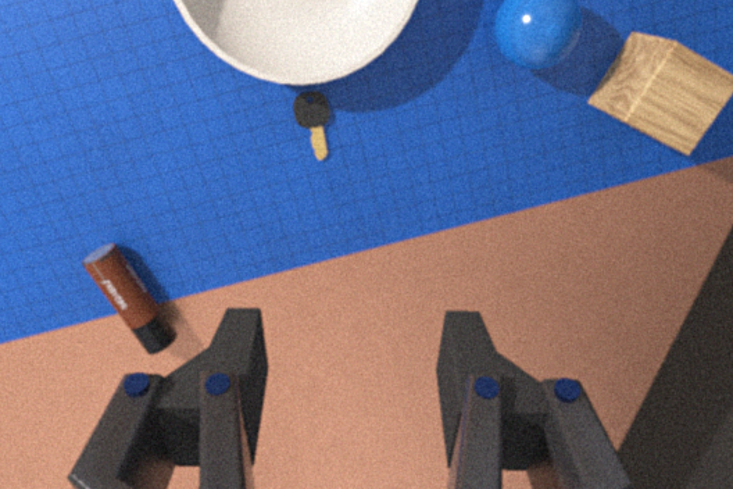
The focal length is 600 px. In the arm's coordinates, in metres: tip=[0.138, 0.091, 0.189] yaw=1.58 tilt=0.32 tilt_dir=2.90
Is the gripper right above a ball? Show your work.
Ball: pixel (537, 25)
Going straight down, the gripper lands at: (323, 114)
Gap right in the image: about 0.102 m
Gap up in the image: about 0.053 m
Image right, in the arm's axes = (cos(yaw), sin(yaw)) = (cos(1.58), sin(1.58)) = (-0.009, 1.000)
Image up, in the arm's axes = (-sin(yaw), cos(yaw)) = (-1.000, -0.009)
Move = gap right * image right + gap up * image up = 0.102 * (-0.009, 1.000) + 0.053 * (-1.000, -0.009) = (-0.054, 0.102) m
Target = tip + move = (0.138, 0.091) + (-0.054, 0.102) = (0.084, 0.193) m
Length of the move = sqrt((-0.054)^2 + 0.102^2) = 0.115 m
Lined up (within 0.02 m)? 0.115 >= 0.02, so no
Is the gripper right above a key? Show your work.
Key: pixel (313, 118)
Going straight down, the gripper lands at: (323, 114)
Gap right in the image: about -0.006 m
Gap up in the image: about -0.002 m
Image right, in the arm's axes = (cos(yaw), sin(yaw)) = (cos(1.58), sin(1.58)) = (-0.009, 1.000)
Image up, in the arm's axes = (-sin(yaw), cos(yaw)) = (-1.000, -0.009)
Move = gap right * image right + gap up * image up = -0.006 * (-0.009, 1.000) + (-0.002) * (-1.000, -0.009) = (0.002, -0.006) m
Target = tip + move = (0.138, 0.091) + (0.002, -0.006) = (0.140, 0.085) m
Length of the move = sqrt(0.002^2 + (-0.006)^2) = 0.006 m
Lined up (within 0.02 m)? 0.006 < 0.02, so yes
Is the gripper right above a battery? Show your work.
Battery: pixel (129, 299)
Going straight down, the gripper lands at: (323, 114)
Gap right in the image: about -0.113 m
Gap up in the image: about -0.105 m
Image right, in the arm's axes = (cos(yaw), sin(yaw)) = (cos(1.58), sin(1.58)) = (-0.009, 1.000)
Image up, in the arm's axes = (-sin(yaw), cos(yaw)) = (-1.000, -0.009)
Move = gap right * image right + gap up * image up = -0.113 * (-0.009, 1.000) + (-0.105) * (-1.000, -0.009) = (0.106, -0.112) m
Target = tip + move = (0.138, 0.091) + (0.106, -0.112) = (0.244, -0.021) m
Length of the move = sqrt(0.106^2 + (-0.112)^2) = 0.154 m
Lined up (within 0.02 m)? 0.154 >= 0.02, so no
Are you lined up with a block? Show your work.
Block: pixel (664, 90)
Going straight down, the gripper lands at: (323, 114)
Gap right in the image: about 0.171 m
Gap up in the image: about 0.021 m
Image right, in the arm's axes = (cos(yaw), sin(yaw)) = (cos(1.58), sin(1.58)) = (-0.009, 1.000)
Image up, in the arm's axes = (-sin(yaw), cos(yaw)) = (-1.000, -0.009)
Move = gap right * image right + gap up * image up = 0.171 * (-0.009, 1.000) + 0.021 * (-1.000, -0.009) = (-0.023, 0.171) m
Target = tip + move = (0.138, 0.091) + (-0.023, 0.171) = (0.115, 0.262) m
Length of the move = sqrt((-0.023)^2 + 0.171^2) = 0.173 m
Lined up (within 0.02 m)? 0.173 >= 0.02, so no
